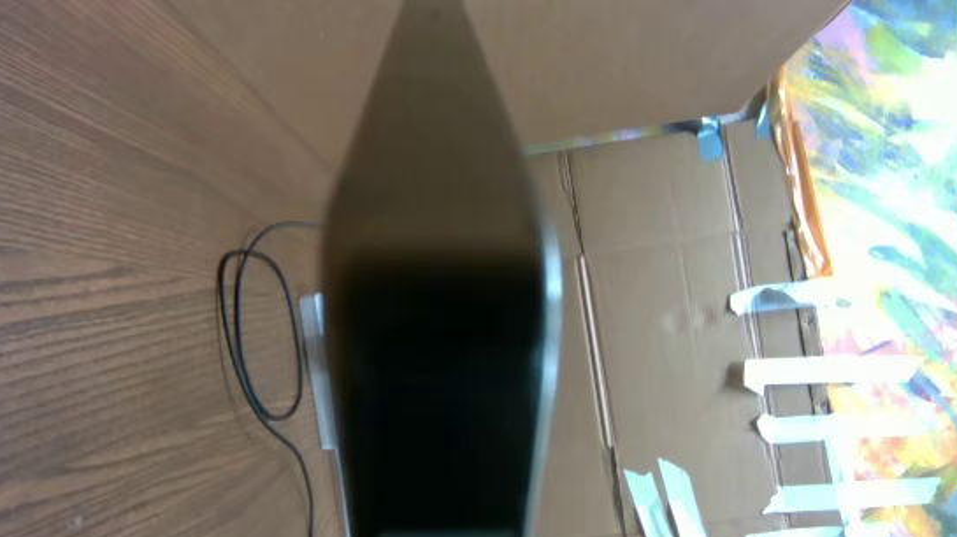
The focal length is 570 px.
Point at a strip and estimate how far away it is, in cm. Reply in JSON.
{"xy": [824, 369], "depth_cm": 109.7}
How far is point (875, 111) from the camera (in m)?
1.09
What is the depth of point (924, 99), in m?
1.09
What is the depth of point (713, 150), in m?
1.10
